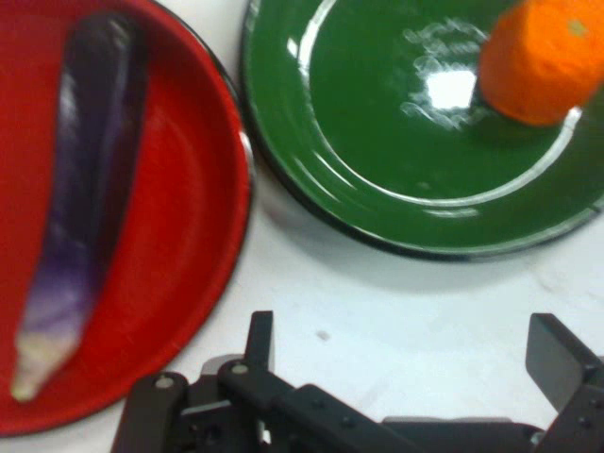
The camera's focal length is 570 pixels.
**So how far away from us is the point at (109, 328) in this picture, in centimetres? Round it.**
Around 30 centimetres.

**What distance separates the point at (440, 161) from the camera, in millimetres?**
Around 312 millimetres.

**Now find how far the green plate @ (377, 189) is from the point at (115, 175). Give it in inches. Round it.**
Around 5 inches.

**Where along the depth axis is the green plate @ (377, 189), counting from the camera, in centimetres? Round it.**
Around 31 centimetres.

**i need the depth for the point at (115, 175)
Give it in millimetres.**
Around 291 millimetres.

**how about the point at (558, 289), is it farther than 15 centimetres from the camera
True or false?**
True.

